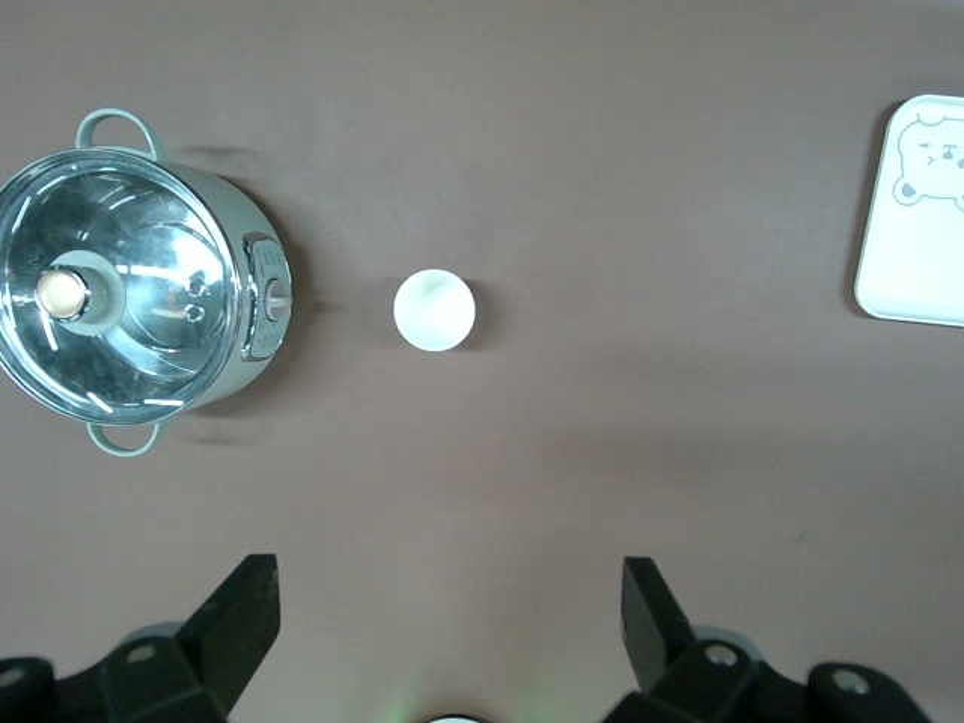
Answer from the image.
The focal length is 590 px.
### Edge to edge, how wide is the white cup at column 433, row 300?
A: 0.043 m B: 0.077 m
B

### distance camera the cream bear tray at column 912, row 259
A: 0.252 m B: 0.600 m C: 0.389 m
B

